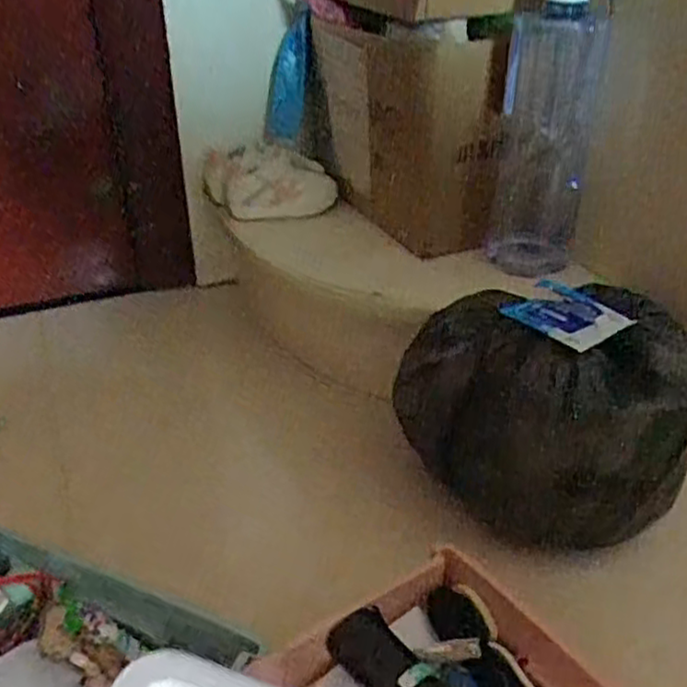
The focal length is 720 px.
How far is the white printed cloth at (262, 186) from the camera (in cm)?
90.6
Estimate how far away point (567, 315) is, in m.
0.585
